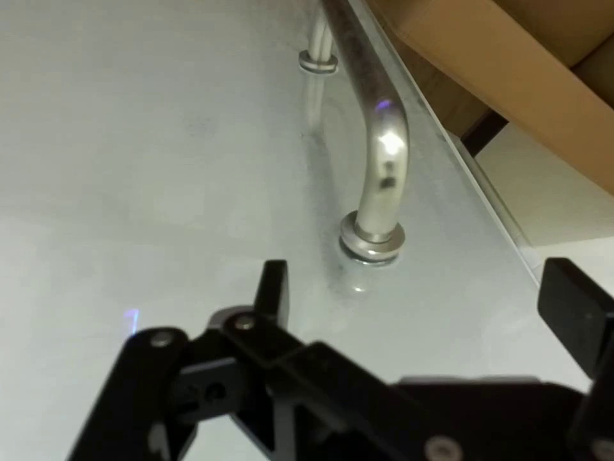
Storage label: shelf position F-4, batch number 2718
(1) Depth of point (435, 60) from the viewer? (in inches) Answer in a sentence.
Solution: The depth of point (435, 60) is 25.8 inches.
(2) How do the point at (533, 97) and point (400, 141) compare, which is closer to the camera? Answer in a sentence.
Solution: The nearer to the camera, of the point at (533, 97) and point (400, 141), is point (400, 141).
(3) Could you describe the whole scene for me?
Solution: A black gripper reaches in from the bottom of the view toward a smooth, pale grey surface. A shiny metal handle with round collars at its base is attached to that surface. Something brown with straight edges fills the upper right corner, next to a pale area.
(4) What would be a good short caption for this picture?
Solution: Gripper facing a shiny metal handle
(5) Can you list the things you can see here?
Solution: There is a bent metal bar fixed to a pale, shiny surface, part of a brown object in the corner, and black gripper parts along the bottom.
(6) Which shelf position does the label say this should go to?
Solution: The label says it should go to shelf position F-4.
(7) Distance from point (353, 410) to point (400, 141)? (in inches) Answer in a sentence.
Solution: Taking depth into account, point (400, 141) and point (353, 410) are 6.0 inches apart.
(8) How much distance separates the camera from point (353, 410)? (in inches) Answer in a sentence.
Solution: The distance from the camera to point (353, 410) is 3.1 inches.
